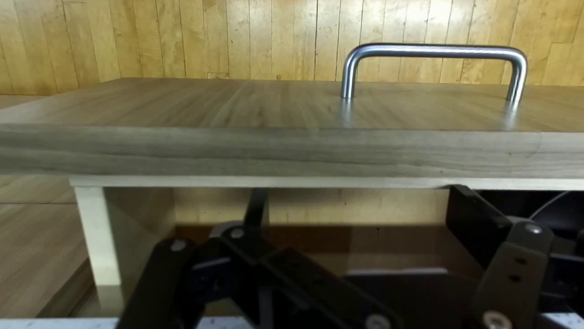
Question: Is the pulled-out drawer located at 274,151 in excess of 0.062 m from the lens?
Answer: Yes

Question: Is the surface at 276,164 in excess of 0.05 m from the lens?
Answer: Yes

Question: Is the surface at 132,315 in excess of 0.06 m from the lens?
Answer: Yes

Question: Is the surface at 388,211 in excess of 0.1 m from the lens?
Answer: Yes

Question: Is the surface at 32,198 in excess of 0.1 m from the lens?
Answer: Yes

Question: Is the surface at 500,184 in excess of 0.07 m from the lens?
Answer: Yes

